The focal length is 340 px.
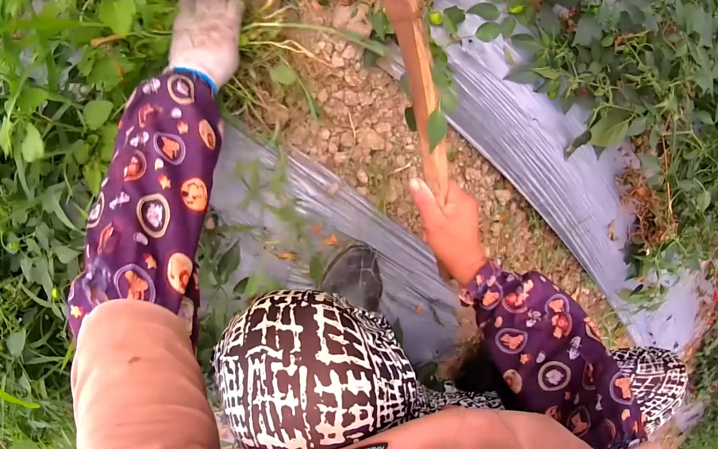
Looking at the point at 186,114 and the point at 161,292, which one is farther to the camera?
the point at 186,114

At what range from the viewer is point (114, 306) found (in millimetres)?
181

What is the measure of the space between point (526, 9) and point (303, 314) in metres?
0.492

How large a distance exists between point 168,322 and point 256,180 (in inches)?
12.66

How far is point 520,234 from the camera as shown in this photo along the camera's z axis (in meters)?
0.626

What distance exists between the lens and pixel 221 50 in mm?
357

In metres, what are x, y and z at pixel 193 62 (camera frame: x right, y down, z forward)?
(-0.192, -0.190, 0.334)

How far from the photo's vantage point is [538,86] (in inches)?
16.99

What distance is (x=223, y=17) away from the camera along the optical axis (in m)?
0.356

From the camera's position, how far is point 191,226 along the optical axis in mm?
255

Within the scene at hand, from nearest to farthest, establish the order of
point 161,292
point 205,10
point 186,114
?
point 161,292 < point 186,114 < point 205,10

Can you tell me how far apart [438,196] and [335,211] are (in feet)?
0.662

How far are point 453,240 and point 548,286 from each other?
12.9 cm

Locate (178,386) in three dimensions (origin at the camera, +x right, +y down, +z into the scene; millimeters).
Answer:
(-109, 104, 175)

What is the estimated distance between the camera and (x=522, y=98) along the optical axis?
0.445 meters

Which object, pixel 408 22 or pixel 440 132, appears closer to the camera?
pixel 408 22

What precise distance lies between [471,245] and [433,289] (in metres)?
0.253

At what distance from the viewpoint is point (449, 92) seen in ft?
1.129

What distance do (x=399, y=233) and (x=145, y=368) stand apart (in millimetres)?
465

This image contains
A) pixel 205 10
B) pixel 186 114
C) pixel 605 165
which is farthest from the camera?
pixel 605 165

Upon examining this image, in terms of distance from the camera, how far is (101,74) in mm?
311

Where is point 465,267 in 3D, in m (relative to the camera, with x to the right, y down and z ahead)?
(0.126, 0.051, 0.388)

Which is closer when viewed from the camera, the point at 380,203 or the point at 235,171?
the point at 235,171
